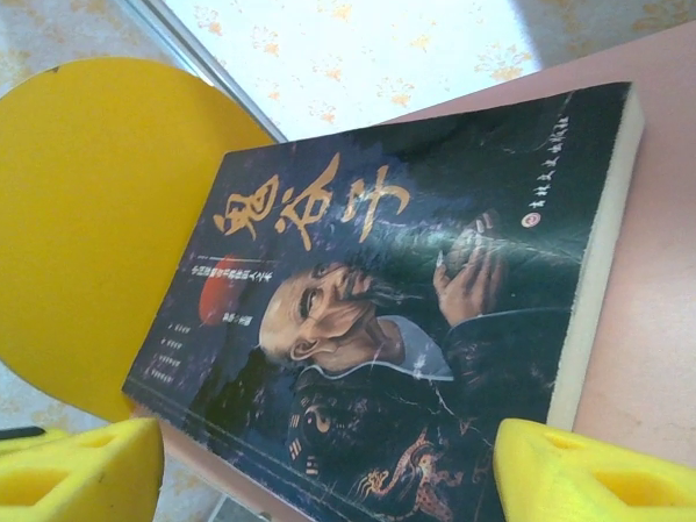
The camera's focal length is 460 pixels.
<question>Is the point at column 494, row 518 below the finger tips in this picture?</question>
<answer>yes</answer>
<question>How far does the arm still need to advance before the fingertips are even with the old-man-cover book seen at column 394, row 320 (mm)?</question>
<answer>49</answer>
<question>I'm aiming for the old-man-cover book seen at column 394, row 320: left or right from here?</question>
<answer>right</answer>
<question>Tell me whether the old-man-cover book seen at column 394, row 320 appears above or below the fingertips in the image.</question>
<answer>above</answer>
